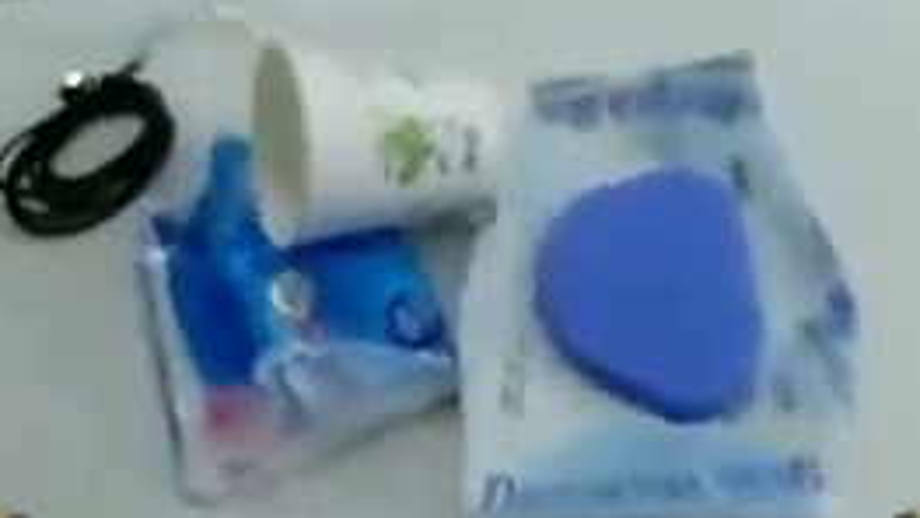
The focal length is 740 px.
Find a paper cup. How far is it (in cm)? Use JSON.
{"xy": [358, 148], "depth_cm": 24.0}
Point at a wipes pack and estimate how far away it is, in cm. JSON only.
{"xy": [568, 460], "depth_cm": 19.4}
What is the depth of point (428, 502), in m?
0.213
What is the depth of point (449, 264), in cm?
27.8
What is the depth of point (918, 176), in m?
0.273
